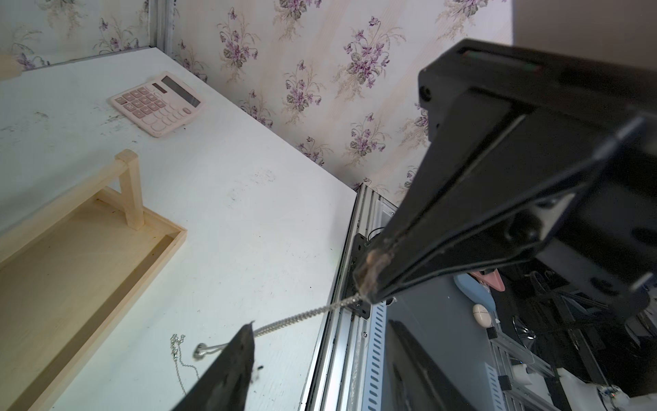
the pink calculator at 163,104 depth (from camera):
516 millimeters
the pink calculator at 163,104 breadth:
149 millimeters
